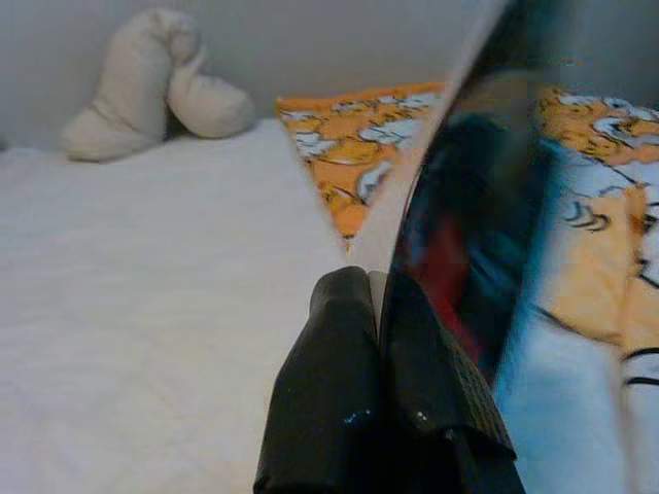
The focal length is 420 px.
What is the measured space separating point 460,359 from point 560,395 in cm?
31.4

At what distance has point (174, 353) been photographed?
0.414 meters

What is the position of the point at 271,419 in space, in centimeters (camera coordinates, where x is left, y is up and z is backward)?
(1.0, -2.7, -6.5)

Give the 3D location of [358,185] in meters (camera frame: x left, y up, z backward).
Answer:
(-0.040, 0.100, -0.686)

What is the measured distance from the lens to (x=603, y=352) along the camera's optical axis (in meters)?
0.349

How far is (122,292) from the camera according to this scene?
51.1 centimetres

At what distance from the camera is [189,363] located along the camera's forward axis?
402 millimetres

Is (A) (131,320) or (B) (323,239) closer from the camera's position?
(A) (131,320)

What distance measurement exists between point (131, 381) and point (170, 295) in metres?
0.129

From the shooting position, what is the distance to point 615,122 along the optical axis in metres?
0.827

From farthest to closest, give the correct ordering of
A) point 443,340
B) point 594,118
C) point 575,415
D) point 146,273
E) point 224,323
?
1. point 594,118
2. point 146,273
3. point 224,323
4. point 575,415
5. point 443,340

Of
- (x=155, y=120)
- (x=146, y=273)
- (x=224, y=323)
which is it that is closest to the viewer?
(x=224, y=323)

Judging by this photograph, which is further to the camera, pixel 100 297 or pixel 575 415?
pixel 100 297

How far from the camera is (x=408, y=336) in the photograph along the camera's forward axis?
0.067 meters

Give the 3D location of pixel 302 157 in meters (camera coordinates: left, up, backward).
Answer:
(0.063, 0.175, -0.830)

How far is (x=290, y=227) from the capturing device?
1.999 ft

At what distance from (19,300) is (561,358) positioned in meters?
0.601

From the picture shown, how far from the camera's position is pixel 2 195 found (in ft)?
2.709

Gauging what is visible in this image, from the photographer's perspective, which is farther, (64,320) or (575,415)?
(64,320)

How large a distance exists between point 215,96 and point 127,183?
308 mm

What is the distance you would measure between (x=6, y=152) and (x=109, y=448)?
1.090 m

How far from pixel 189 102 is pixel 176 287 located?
61.9cm

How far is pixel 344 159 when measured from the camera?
79.8cm
